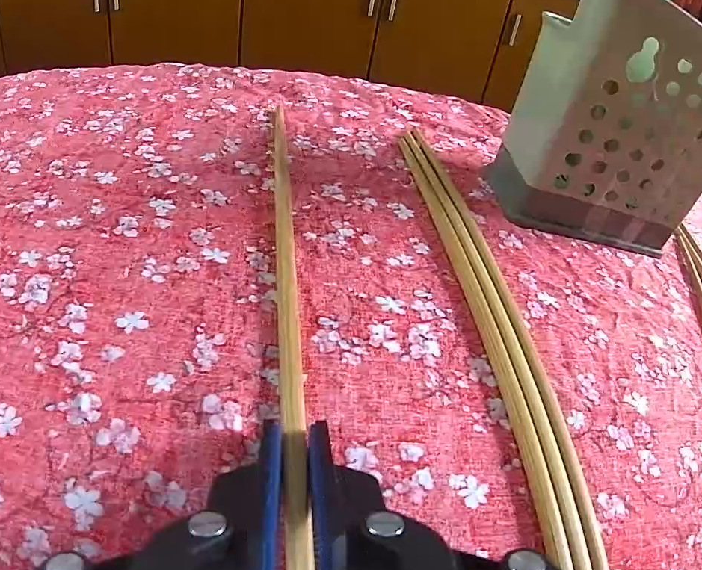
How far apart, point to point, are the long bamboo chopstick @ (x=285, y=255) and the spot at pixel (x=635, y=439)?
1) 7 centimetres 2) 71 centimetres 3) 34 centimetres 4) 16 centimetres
4
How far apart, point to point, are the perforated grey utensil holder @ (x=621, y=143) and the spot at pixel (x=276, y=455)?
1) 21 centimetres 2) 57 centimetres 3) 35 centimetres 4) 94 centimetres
1
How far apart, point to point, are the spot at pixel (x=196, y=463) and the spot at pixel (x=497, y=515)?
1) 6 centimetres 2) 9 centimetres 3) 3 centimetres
2
